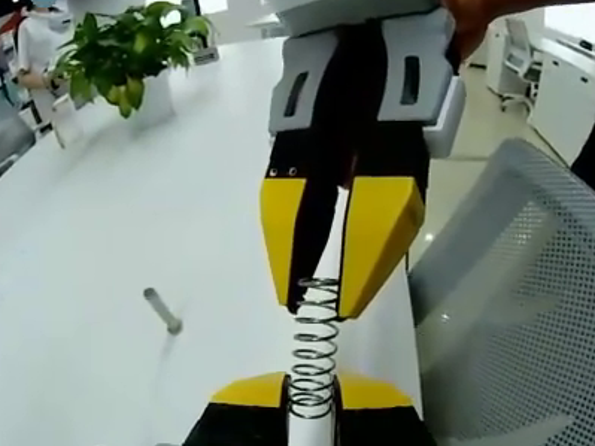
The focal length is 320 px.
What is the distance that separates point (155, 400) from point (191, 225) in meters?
0.224

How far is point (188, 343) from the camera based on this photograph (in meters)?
0.264

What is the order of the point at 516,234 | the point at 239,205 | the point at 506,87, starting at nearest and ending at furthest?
the point at 516,234 < the point at 239,205 < the point at 506,87

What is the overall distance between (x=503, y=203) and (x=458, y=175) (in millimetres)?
1740

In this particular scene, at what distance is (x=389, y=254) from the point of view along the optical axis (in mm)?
95

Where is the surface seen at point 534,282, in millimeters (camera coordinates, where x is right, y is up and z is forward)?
(174, -43, 181)

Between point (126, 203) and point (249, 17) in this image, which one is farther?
point (249, 17)

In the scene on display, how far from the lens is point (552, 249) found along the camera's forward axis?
0.542 ft

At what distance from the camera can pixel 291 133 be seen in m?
0.126

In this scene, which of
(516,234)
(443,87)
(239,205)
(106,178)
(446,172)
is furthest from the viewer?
(446,172)

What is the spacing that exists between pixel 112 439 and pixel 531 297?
1.185 ft

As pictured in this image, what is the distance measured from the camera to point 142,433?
0.198 metres

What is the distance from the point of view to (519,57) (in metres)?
2.037

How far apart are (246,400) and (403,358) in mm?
189

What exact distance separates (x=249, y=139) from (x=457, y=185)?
148.6 centimetres

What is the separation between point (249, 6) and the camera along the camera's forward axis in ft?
14.257

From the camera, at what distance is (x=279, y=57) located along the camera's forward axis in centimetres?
111.3

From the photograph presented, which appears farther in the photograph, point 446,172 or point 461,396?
point 446,172

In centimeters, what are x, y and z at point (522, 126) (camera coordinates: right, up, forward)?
(197.0, 87.7, 217.6)

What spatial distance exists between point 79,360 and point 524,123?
3.183 meters

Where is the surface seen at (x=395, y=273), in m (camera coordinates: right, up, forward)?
(0.097, -0.050, 0.299)

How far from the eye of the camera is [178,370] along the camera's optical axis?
0.244m

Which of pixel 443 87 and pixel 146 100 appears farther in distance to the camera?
pixel 146 100
